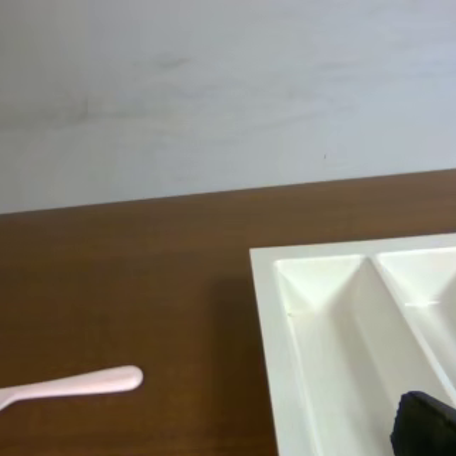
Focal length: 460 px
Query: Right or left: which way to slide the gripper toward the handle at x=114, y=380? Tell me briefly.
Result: Hmm, left.
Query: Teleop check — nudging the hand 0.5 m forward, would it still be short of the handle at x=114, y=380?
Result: No.
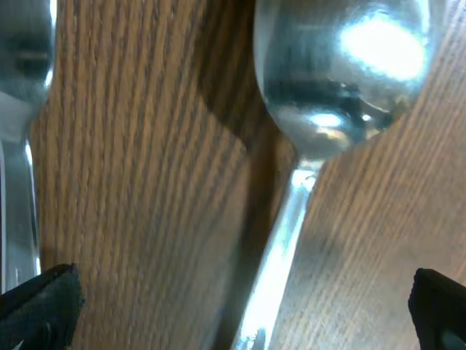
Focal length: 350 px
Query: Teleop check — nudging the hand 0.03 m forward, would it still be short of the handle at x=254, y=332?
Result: No.
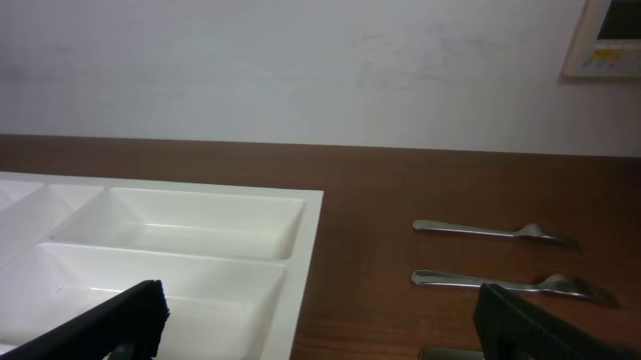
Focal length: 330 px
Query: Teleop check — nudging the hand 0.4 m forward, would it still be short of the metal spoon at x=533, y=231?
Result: No.
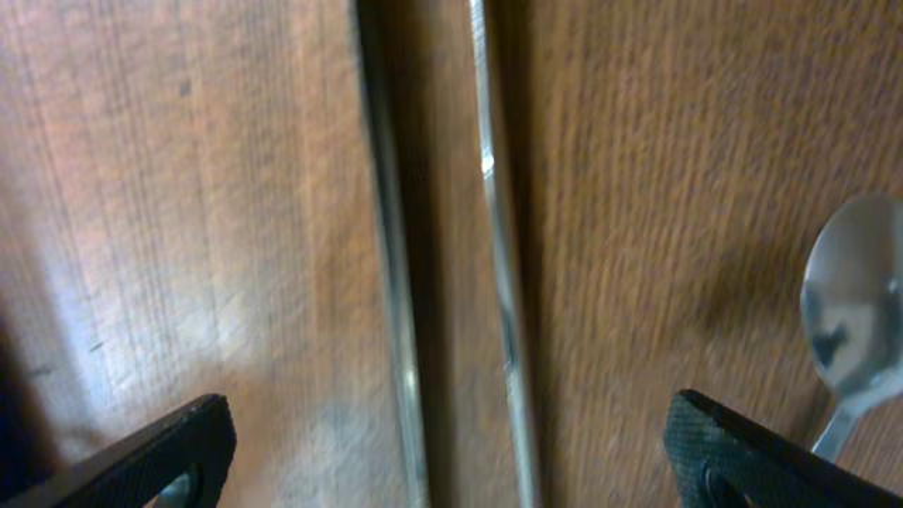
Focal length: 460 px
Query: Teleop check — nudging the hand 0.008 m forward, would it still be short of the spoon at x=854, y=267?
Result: Yes.
